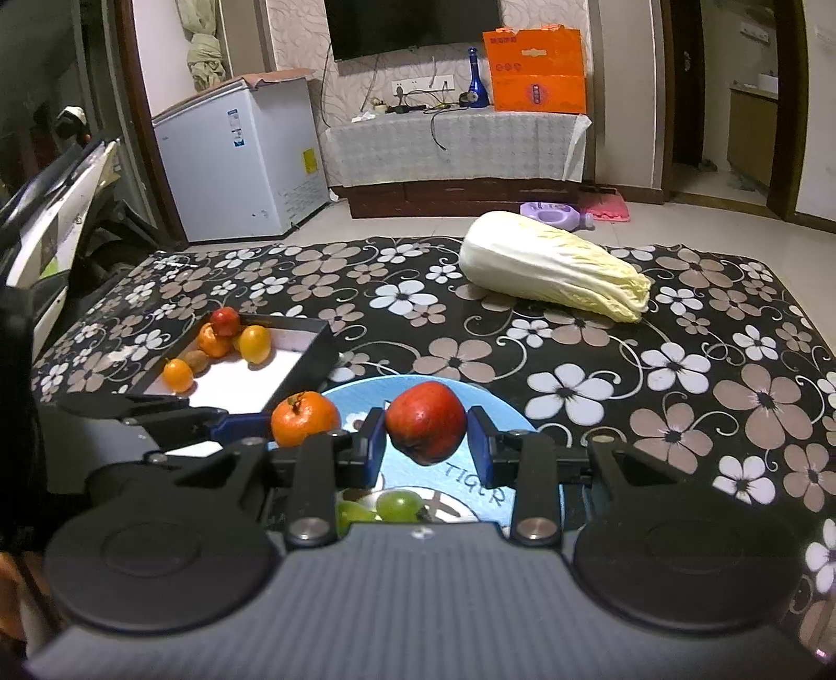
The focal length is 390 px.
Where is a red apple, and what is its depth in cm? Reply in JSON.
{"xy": [426, 421], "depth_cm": 13.2}
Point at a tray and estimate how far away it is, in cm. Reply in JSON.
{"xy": [318, 340], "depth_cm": 32.9}
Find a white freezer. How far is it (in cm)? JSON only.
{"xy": [241, 162], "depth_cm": 169.4}
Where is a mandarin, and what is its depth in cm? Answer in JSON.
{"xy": [303, 418], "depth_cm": 20.1}
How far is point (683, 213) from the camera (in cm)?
170.7
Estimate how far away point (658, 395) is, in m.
0.28
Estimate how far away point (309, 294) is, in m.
0.48
